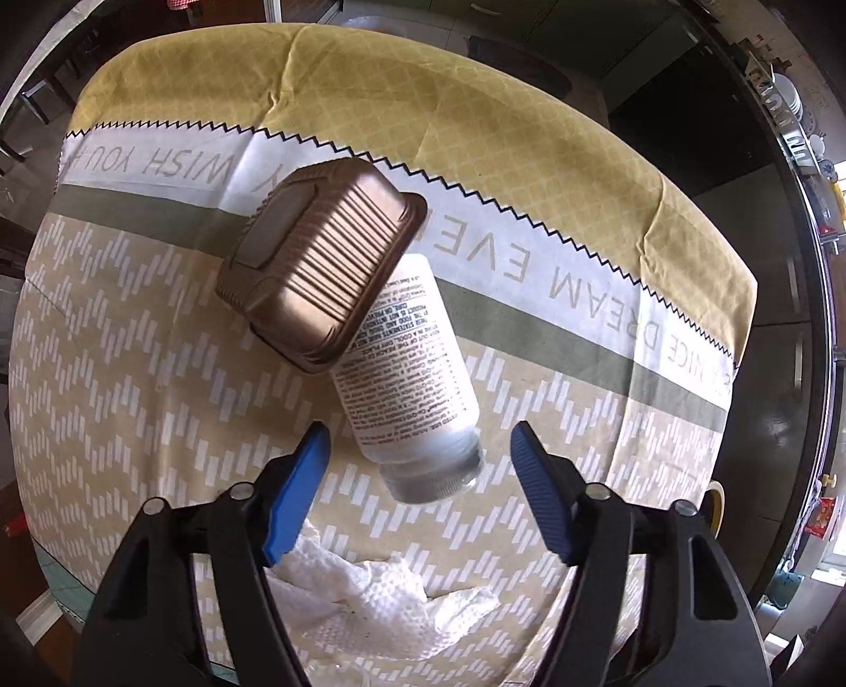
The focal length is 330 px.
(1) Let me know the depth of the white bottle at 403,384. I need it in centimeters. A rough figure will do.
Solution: The camera is 10 cm from the white bottle at 403,384.
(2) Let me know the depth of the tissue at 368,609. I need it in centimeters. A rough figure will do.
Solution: The camera is 11 cm from the tissue at 368,609.
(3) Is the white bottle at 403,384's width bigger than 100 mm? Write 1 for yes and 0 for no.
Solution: 0
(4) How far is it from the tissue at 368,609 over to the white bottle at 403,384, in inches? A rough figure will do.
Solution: Roughly 4 in.
